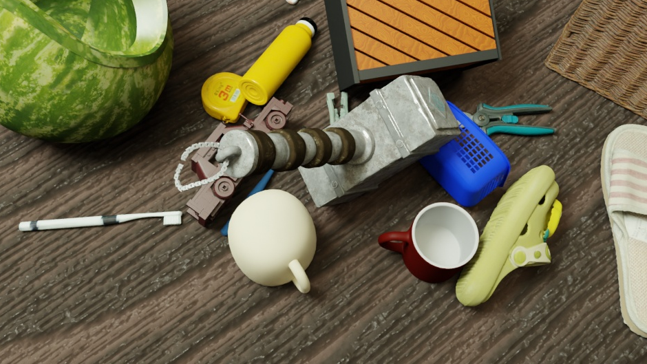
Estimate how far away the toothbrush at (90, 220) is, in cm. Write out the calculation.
Edges: (18, 224), (181, 217)
Real size across the view ≈ 19.2 cm
Size in the image = sqrt((181 - 18)^2 + (224 - 217)^2) = 163 px
Focal length ≈ 630 px
Depth = focal length * real size / size in the image = 630 * 19.2 / 163 = 74.2 cm
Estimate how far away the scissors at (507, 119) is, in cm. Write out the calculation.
Edges: (479, 126), (553, 128)
Real size across the view ≈ 9.6 cm
Size in the image = sqrt((553 - 479)^2 + (128 - 126)^2) = 74 px
Depth = focal length * real size / size in the image = 630 * 9.6 / 74 = 81.7 cm
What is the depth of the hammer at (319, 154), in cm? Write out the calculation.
Edges: (221, 174), (447, 103)
Real size across the view ≈ 22.9 cm
Size in the image = sqrt((447 - 221)^2 + (174 - 103)^2) = 237 px
Depth = focal length * real size / size in the image = 630 * 22.9 / 237 = 60.9 cm
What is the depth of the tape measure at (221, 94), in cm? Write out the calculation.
Edges: (224, 72), (224, 123)
Real size across the view ≈ 6.5 cm
Size in the image = 123 - 72 = 51 px
Depth = focal length * real size / size in the image = 630 * 6.5 / 51 = 80.3 cm
